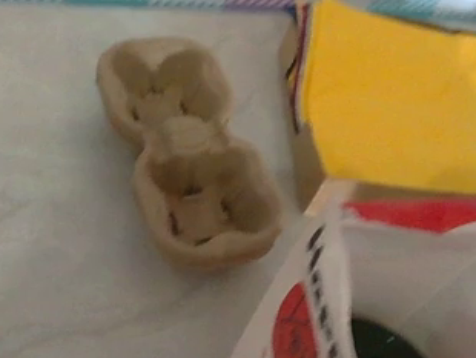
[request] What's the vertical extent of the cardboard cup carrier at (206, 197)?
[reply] Approx. 0.063 m.
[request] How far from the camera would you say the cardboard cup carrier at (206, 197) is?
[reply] Approx. 0.493 m.
